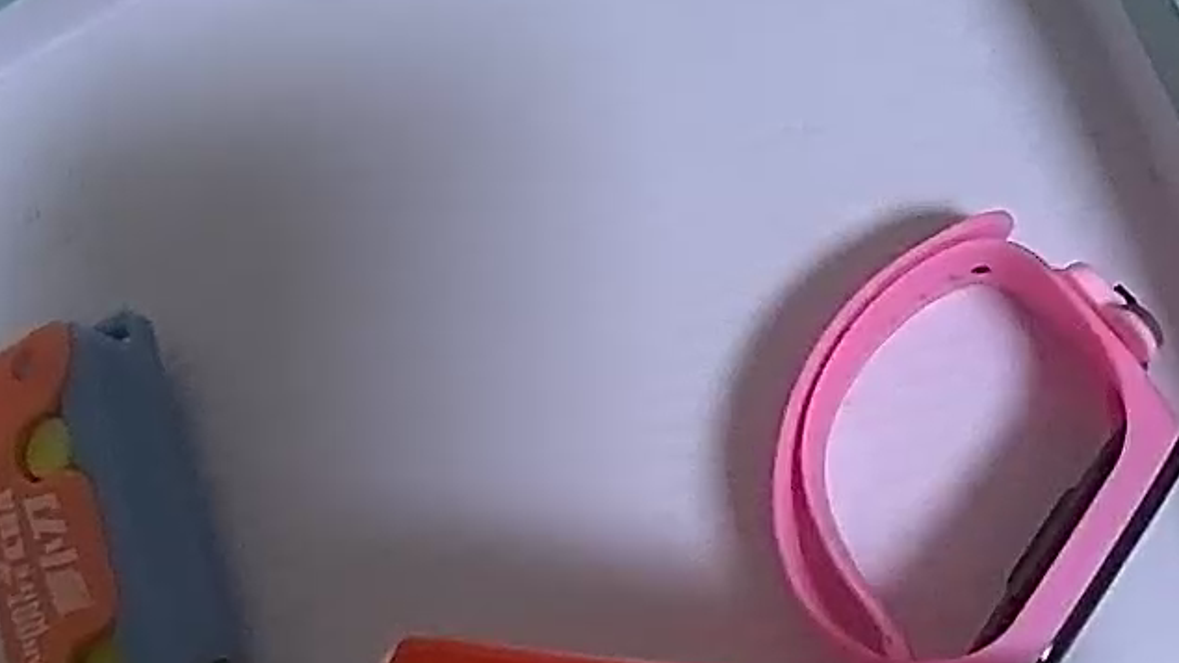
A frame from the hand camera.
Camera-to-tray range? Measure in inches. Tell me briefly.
It's roughly 7.2 inches from the lens.
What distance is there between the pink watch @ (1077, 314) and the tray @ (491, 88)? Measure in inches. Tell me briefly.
Around 4.0 inches, point to point.
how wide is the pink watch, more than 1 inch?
yes
